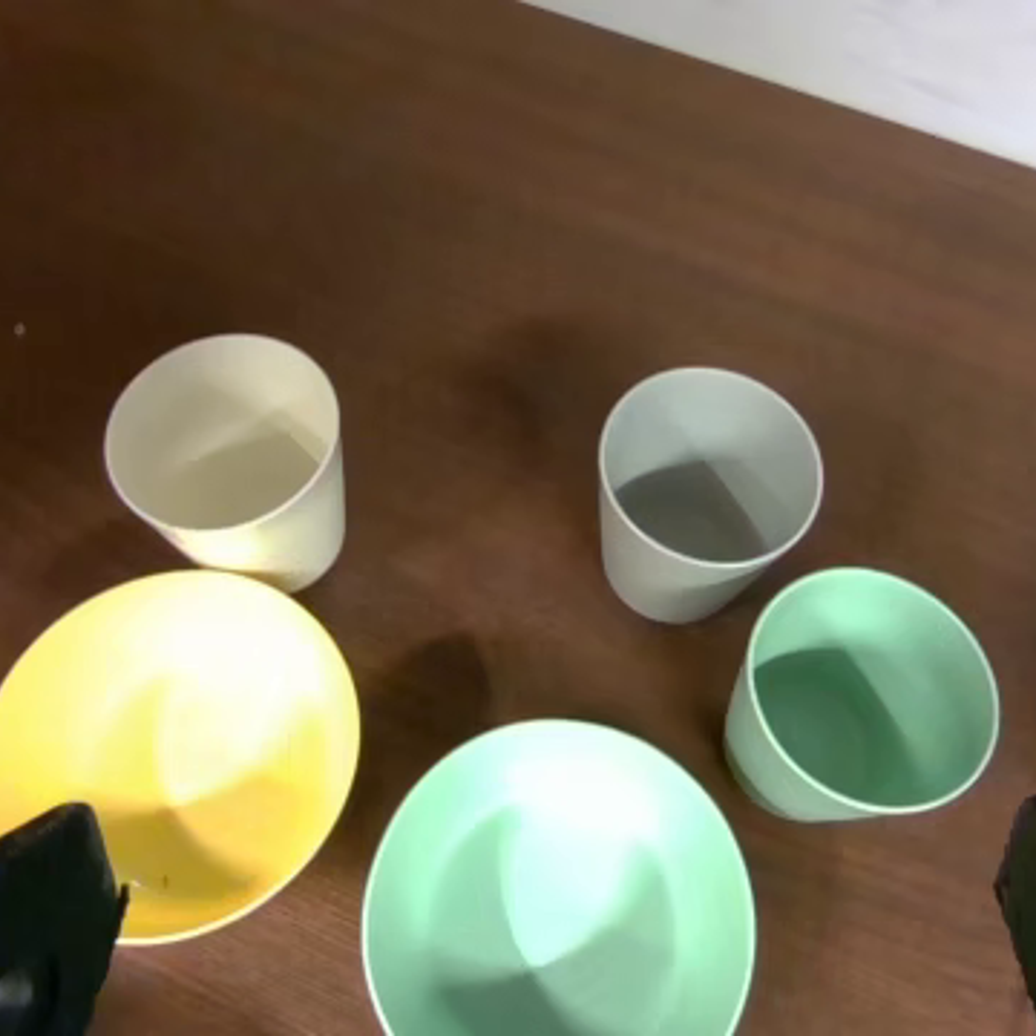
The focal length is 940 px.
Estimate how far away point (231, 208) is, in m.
0.473
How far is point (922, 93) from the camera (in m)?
0.510
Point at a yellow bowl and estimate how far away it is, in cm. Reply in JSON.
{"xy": [174, 720], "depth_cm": 34.8}
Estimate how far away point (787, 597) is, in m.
0.299
